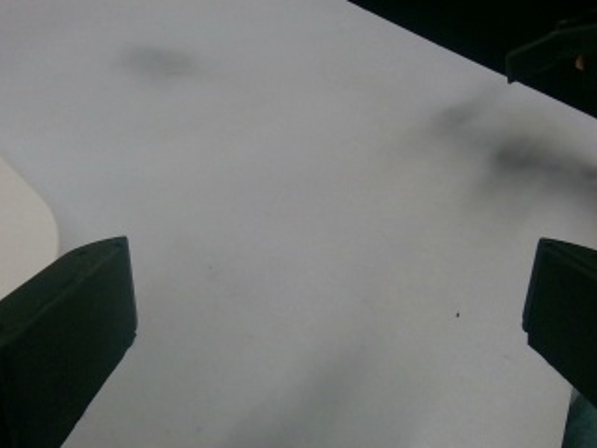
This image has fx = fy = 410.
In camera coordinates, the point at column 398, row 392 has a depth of 0.175 m.
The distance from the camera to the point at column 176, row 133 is 0.263 m.
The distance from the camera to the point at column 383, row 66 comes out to 0.440 m.
